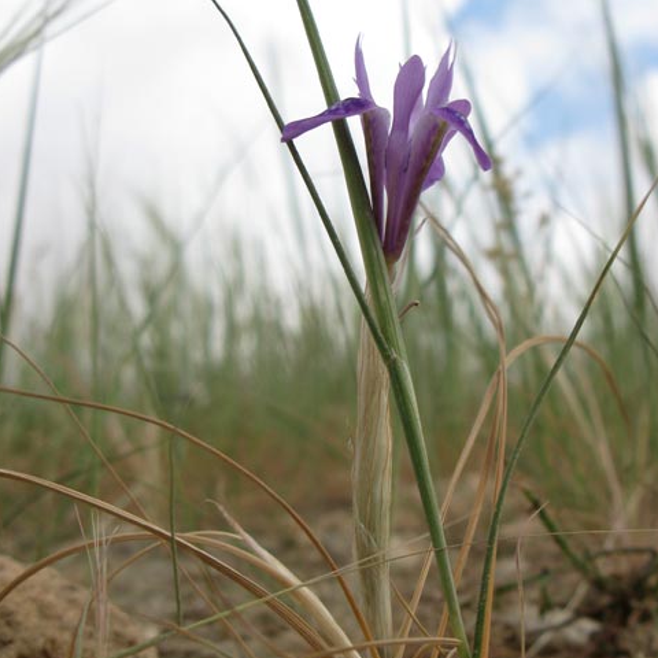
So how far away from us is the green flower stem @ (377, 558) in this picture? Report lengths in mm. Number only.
297
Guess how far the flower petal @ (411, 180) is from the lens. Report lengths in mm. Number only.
297
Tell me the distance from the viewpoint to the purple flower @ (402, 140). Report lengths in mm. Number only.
298
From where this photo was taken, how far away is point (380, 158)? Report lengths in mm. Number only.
297
